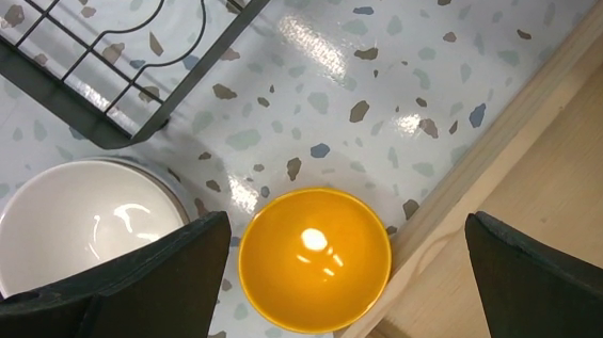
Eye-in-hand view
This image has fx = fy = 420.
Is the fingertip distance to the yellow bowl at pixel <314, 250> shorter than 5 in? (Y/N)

N

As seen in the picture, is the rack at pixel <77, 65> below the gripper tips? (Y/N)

N.

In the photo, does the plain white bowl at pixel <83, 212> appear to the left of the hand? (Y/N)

Y

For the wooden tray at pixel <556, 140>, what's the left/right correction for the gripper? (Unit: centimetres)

About 18.2 cm right.

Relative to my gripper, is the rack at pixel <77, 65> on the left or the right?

My answer: left.

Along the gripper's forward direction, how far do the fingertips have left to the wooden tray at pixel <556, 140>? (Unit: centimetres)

Approx. 17.4 cm.

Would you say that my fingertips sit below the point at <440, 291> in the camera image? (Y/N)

N.

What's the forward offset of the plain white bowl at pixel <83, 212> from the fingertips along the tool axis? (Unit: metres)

Something like 0.083 m.

